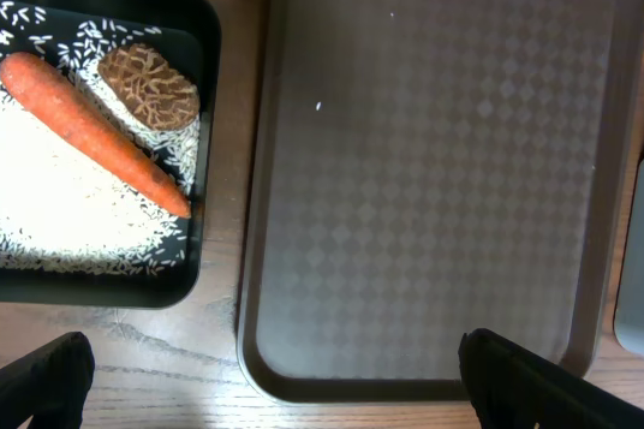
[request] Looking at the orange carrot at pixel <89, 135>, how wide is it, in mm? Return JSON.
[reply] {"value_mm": 24}
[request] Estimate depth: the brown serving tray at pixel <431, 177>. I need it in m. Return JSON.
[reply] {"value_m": 0.30}
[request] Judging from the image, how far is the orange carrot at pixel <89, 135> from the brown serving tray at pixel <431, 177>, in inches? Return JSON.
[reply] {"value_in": 9}
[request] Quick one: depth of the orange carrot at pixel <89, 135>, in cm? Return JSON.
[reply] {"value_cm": 23}
